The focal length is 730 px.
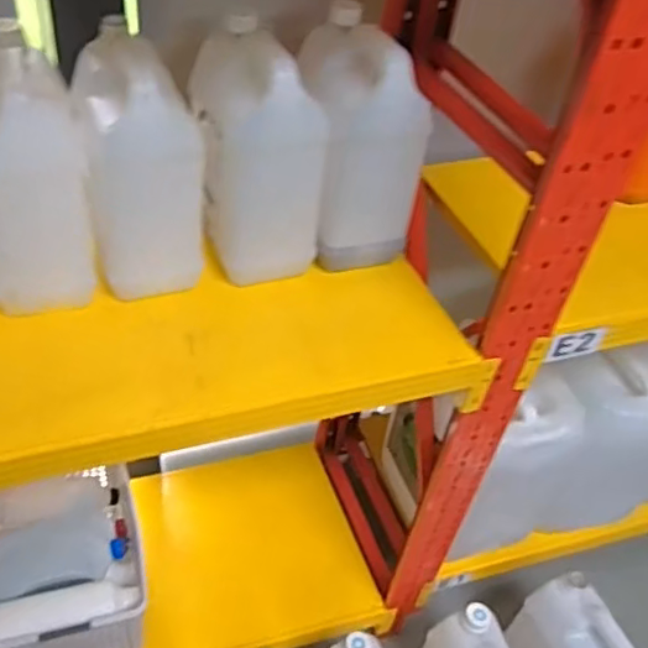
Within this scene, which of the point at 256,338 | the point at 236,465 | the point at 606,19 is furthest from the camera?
the point at 236,465

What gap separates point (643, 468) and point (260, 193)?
0.987 meters

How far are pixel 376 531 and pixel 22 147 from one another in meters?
1.058

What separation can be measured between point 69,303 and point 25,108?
10.50 inches

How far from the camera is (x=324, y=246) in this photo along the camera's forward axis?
0.964 m

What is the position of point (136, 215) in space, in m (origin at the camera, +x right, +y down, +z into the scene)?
(-0.220, -0.127, 0.833)

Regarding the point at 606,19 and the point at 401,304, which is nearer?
the point at 606,19

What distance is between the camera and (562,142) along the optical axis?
72.7 cm

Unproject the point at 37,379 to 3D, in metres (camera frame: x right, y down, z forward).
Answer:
(-0.336, 0.065, 0.817)

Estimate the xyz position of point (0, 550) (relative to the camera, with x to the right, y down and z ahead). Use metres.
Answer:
(-0.569, 0.400, 1.214)

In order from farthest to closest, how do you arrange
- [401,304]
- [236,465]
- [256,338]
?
[236,465] → [401,304] → [256,338]

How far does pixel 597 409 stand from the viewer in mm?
1343

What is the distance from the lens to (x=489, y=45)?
1348 mm

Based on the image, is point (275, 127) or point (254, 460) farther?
point (254, 460)

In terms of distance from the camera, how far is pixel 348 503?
155.0 cm

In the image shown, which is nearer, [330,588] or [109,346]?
[109,346]

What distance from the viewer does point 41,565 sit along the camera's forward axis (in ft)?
4.097

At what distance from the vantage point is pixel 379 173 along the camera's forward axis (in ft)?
2.977

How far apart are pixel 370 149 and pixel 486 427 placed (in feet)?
1.423

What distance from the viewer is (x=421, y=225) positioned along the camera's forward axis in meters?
1.218

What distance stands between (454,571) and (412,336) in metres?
0.697

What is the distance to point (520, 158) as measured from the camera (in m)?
0.937

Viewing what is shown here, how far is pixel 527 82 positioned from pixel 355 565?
37.58 inches
